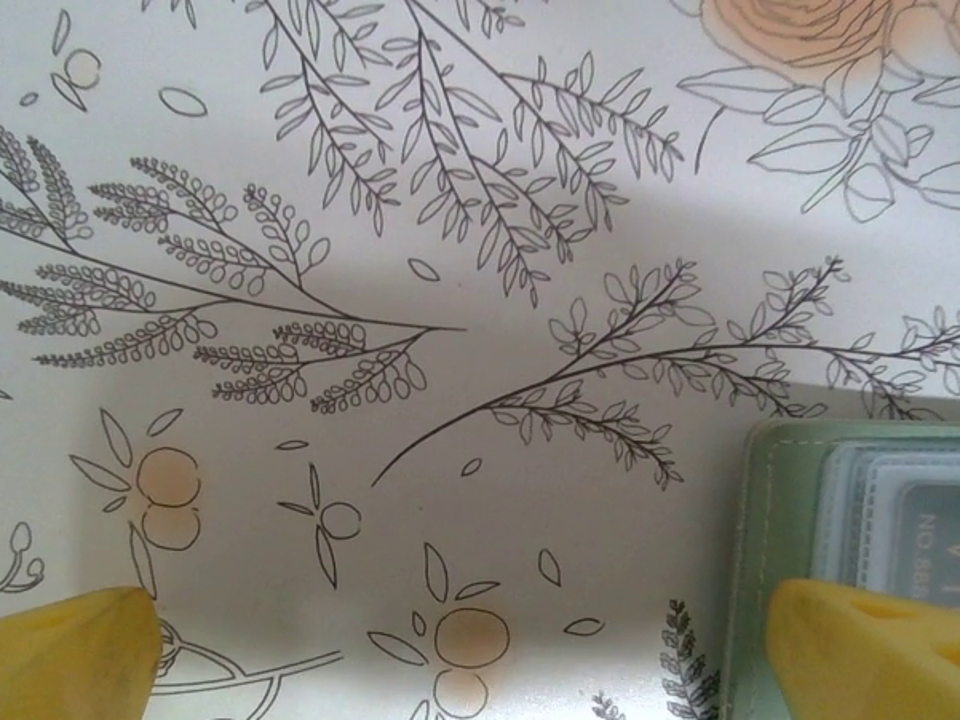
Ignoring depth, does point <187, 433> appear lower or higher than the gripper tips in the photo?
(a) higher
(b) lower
a

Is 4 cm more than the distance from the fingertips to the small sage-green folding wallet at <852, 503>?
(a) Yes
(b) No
b

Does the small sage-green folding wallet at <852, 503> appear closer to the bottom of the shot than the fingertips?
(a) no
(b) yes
a

